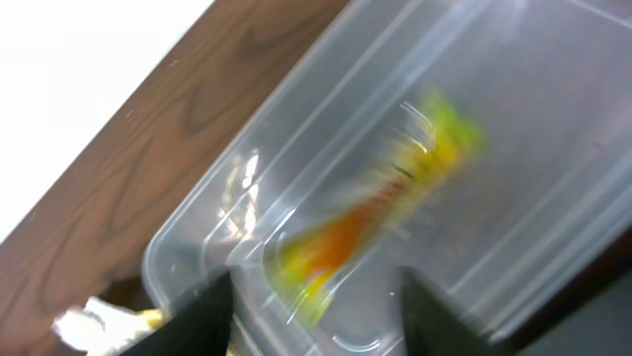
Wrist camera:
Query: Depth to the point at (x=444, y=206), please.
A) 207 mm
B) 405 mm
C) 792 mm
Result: A
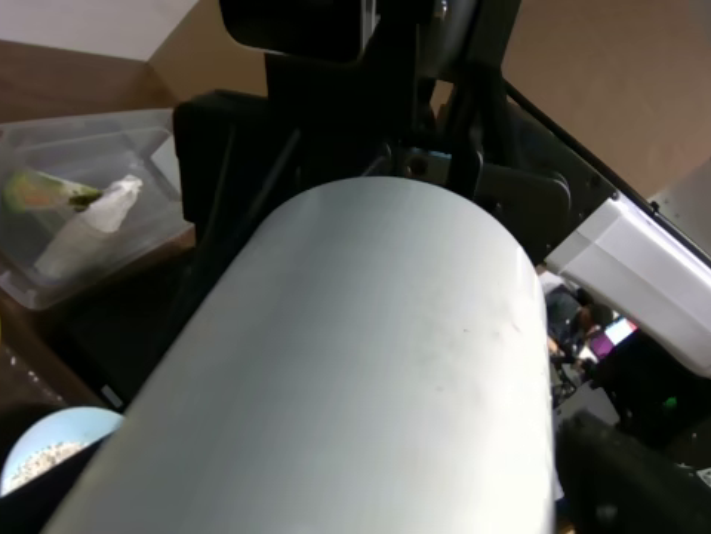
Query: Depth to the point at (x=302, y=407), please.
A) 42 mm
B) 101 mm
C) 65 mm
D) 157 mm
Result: C
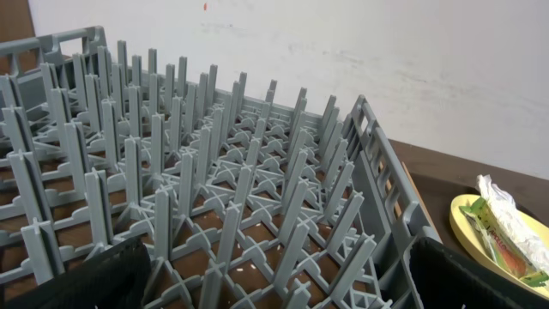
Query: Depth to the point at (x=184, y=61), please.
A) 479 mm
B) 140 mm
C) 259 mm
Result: A
